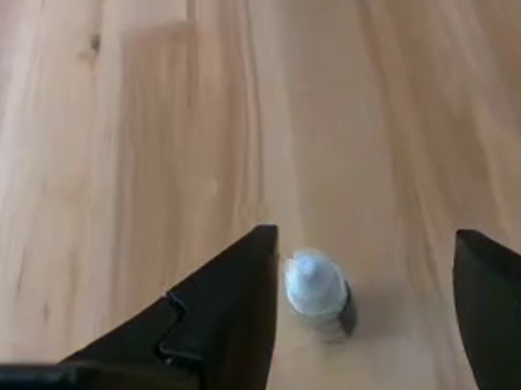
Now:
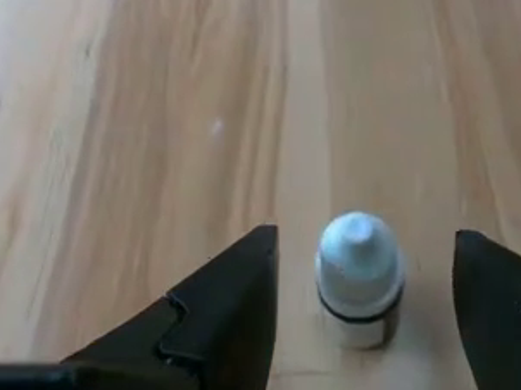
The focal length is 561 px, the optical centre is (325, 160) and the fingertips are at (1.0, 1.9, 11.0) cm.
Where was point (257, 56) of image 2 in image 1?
[239, 125]
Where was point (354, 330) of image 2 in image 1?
[321, 329]
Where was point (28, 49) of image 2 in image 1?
[62, 138]
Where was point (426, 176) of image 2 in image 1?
[372, 204]
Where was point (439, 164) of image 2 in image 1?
[381, 193]
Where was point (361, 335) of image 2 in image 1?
[327, 333]
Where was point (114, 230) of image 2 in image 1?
[148, 276]
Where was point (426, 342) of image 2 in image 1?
[382, 334]
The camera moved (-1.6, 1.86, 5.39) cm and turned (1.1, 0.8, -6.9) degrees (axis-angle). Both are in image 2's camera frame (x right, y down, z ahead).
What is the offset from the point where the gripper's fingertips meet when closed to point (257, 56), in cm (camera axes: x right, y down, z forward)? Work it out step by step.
Match in image 1: (239, 125)
Lens distortion: small
Without the rotation = (239, 125) rotated by (-1.1, -0.8, 6.9) degrees = (235, 125)
Parallax in y = 125 - 56 = 69 px
Pixels from centre = 125 - 160 = -35 px
Depth = (focal length * move down - pixels from centre * move ahead) / parallax = (561 * 1.86 - (-35) * 5.39) / 69 = (1043.46 - (-188.65)) / 69 = 1232.11 / 69 = 17.9 cm
Right of the camera = (x - centre x) * depth / focal length = (257 - 325) * 17.9 / 561 = -2.2 cm
Down from the camera = (y - centre y) * depth / focal length = (56 - 160) * 17.9 / 561 = -3.3 cm
Offset = (right, down, depth) - fingertips = (-2.2, -3.3, 17.9) - (1.0, 1.9, 11.0) = (-3.2, -5.2, 6.9) cm
If I closed now, would that point be between the fingertips? no
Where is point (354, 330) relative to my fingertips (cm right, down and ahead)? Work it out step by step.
Match in image 1: (321, 329)
Lens distortion: small
Without the rotation = (321, 329) rotated by (-1.1, -0.8, 6.9) degrees = (292, 339)
Parallax in x = 292 - 354 = -62 px
Pixels from centre = 292 - 325 = -33 px
Depth = (focal length * move right - pixels from centre * move ahead) / parallax = (561 * (-1.6) - (-33) * 5.39) / (-62) = (-897.6 - (-177.87)) / (-62) = -719.73 / (-62) = 11.6 cm
Right of the camera = (x - centre x) * depth / focal length = (354 - 325) * 11.6 / 561 = 0.6 cm
Down from the camera = (y - centre y) * depth / focal length = (330 - 160) * 11.6 / 561 = 3.5 cm
Offset = (right, down, depth) - fingertips = (0.6, 3.5, 11.6) - (1.0, 1.9, 11.0) = (-0.4, 1.6, 0.6) cm
If I closed now, would that point be between the fingertips? maybe
